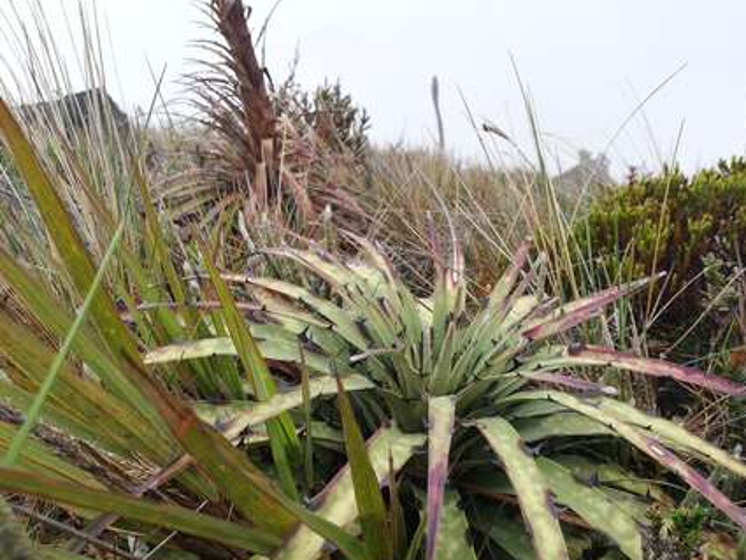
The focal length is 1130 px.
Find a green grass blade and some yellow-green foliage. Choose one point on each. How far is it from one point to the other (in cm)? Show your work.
Green grass blade: at (258, 381), depth ~ 124.5 cm
Yellow-green foliage: at (685, 223), depth ~ 218.3 cm
Gap in the image plane ~ 72.5 cm
Depth gap = 218.3 - 124.5 = 93.8 cm
Distance = sqrt(gap in the image plane**2 + depth gap**2) = sqrt(72.5**2 + 93.8**2) = 118.6 cm
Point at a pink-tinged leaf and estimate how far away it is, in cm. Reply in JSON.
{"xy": [657, 369], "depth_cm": 135.4}
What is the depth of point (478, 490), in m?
1.32
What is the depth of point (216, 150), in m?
2.95
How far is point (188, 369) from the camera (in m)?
1.42
